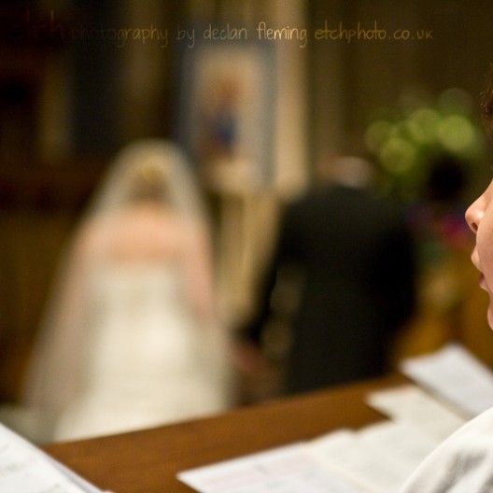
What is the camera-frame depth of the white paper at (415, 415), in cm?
274.8
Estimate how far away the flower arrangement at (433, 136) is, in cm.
648.4
